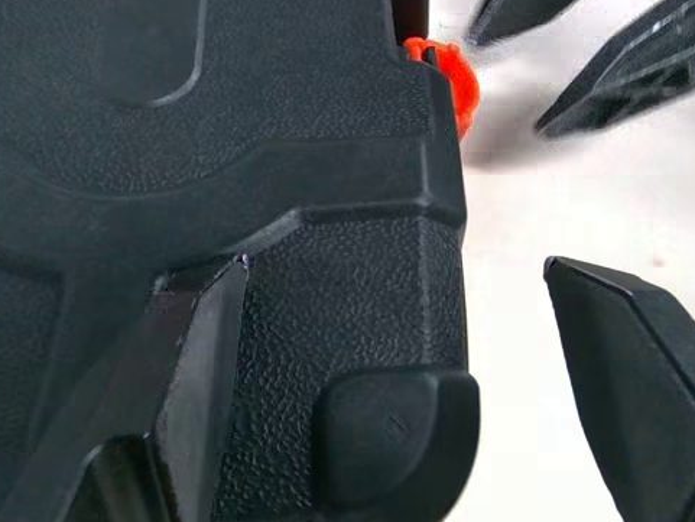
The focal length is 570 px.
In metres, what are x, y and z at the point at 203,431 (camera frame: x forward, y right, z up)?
(0.078, -0.020, -0.023)

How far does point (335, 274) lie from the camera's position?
107 millimetres

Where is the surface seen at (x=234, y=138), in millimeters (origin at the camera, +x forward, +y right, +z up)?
(120, -24, 26)

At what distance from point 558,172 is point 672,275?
0.043 meters

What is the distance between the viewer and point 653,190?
172 millimetres

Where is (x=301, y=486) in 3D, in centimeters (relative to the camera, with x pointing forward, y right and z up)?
(9.3, -0.7, -3.6)

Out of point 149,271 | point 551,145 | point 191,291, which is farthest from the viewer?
point 551,145

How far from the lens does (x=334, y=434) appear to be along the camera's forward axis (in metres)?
0.095

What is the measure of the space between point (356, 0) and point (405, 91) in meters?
0.031

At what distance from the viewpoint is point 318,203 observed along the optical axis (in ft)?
0.369

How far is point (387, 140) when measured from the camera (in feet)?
0.392

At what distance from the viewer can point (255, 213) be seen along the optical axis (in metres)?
0.111

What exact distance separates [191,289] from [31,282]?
1.53 inches

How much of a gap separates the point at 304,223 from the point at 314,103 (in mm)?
30

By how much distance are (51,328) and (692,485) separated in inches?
3.88

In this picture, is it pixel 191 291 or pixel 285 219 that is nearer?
pixel 191 291

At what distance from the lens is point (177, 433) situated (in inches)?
2.59

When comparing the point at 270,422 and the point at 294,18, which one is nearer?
the point at 270,422

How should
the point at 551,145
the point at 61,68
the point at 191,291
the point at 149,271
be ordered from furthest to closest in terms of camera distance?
the point at 551,145 → the point at 61,68 → the point at 149,271 → the point at 191,291

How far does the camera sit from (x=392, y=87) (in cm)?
12.6

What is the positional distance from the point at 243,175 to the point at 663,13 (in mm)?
107

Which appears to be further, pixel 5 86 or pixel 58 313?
pixel 5 86

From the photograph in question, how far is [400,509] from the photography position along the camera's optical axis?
0.299 ft
